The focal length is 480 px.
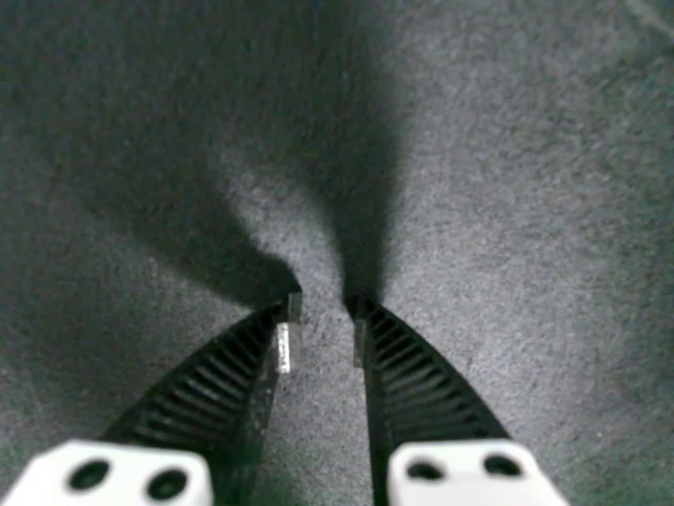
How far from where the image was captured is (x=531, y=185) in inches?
4.02

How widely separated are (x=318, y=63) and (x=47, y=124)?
5.6 centimetres

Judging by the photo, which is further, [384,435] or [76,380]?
[76,380]

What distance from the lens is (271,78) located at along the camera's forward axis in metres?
0.092

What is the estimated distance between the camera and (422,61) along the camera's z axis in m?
0.090

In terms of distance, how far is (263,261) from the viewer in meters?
0.113

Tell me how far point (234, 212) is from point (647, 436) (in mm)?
135

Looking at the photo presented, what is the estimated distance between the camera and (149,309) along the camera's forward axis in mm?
120

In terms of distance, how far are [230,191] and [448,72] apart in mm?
50

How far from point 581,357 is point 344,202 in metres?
0.076

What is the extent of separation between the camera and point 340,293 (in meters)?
0.117

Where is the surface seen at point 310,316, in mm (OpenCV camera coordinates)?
(-4, 18, 121)

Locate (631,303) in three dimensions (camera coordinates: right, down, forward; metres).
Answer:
(0.074, 0.014, 0.117)

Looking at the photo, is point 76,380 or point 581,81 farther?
point 76,380

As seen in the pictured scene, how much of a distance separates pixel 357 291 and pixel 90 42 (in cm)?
7.6

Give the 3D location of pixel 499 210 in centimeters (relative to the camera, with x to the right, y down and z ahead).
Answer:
(3.8, -0.8, 10.5)

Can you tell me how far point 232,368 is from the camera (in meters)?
0.096

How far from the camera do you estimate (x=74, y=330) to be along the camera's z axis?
0.407 ft

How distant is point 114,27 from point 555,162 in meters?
0.090

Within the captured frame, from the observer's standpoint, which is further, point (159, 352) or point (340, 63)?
point (159, 352)

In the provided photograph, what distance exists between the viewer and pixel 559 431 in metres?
0.139
